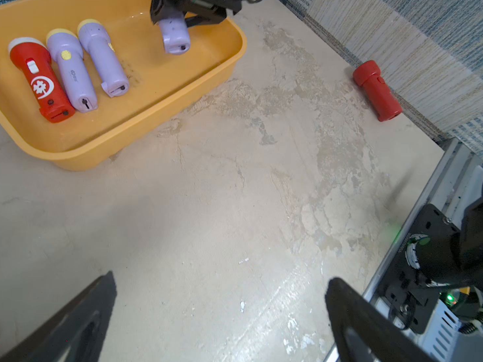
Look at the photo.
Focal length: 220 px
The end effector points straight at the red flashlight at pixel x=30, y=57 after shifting 266 mm to the left and 76 mm up.
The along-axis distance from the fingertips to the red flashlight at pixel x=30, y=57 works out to 270 mm.
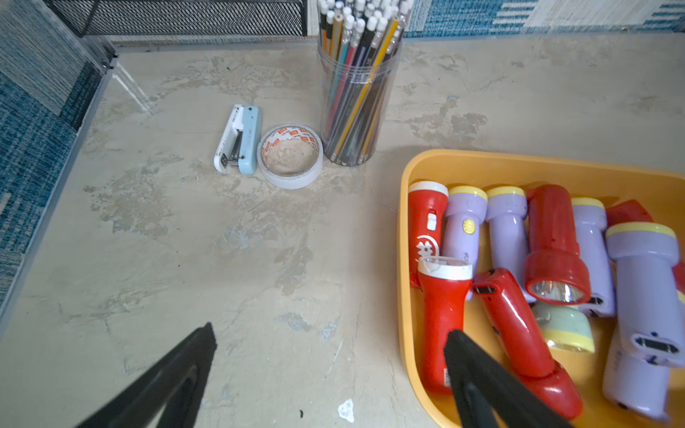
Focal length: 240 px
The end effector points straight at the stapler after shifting 132 mm to the left and 4 mm up.
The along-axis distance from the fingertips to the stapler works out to 266 mm.
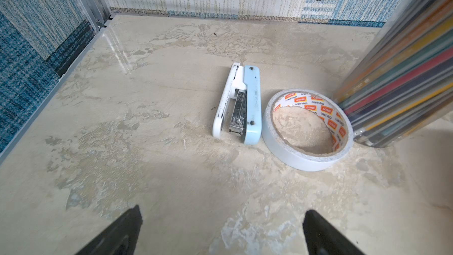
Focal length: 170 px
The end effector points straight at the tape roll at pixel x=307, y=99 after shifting 103 mm to the right and 18 mm up.
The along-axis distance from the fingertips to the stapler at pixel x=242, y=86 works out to 136 mm.
